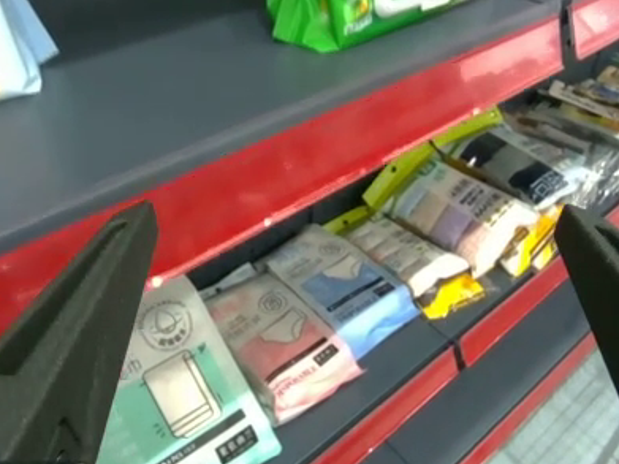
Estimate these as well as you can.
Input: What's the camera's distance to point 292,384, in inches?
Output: 23.3 in
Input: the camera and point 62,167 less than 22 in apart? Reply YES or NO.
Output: YES
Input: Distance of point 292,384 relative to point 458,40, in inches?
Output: 16.1 in
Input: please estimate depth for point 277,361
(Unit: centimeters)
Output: 60.7 cm
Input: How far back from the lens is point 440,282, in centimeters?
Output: 70.9 cm
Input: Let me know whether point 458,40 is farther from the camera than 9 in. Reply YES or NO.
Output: YES
